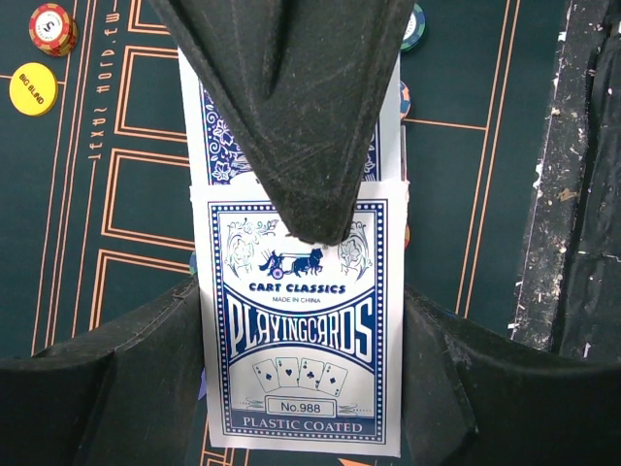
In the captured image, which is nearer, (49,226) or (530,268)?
(530,268)

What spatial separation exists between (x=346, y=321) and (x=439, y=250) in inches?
8.31

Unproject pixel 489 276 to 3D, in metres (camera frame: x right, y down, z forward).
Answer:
(0.146, 0.032, 0.297)

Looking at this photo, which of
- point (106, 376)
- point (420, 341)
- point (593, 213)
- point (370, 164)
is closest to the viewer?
point (106, 376)

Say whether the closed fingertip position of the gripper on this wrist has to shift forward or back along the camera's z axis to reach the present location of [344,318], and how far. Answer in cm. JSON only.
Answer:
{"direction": "back", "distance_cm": 3.6}

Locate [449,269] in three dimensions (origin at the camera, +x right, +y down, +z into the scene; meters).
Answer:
(0.116, 0.026, 0.301)

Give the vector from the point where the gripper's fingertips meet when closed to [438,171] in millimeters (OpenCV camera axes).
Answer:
(109, -69, 151)

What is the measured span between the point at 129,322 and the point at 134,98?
11.83 inches

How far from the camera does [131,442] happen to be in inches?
2.87

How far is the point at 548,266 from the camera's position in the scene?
30.1cm

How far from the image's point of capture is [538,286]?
0.988 feet

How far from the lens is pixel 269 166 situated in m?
0.081

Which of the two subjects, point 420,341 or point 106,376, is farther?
point 420,341

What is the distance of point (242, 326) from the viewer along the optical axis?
0.119 meters

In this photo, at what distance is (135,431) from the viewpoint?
0.073 meters

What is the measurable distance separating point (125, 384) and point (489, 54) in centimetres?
33.2

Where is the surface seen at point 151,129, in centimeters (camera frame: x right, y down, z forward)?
(-13.4, -9.4, 33.3)

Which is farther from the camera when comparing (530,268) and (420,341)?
(530,268)

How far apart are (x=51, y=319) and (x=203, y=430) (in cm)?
17.5

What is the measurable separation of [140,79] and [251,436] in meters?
0.320

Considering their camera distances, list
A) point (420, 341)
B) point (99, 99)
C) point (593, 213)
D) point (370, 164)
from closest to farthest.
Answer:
point (420, 341) → point (370, 164) → point (593, 213) → point (99, 99)

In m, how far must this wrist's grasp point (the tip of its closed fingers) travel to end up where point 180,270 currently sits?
0.211

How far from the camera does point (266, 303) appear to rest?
0.384ft

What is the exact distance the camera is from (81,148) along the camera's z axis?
13.50 inches

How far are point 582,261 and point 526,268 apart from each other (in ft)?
0.142

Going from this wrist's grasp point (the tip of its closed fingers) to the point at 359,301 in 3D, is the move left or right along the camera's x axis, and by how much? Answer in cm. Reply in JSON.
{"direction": "right", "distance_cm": 1.8}

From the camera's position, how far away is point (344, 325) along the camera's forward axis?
11.4 centimetres
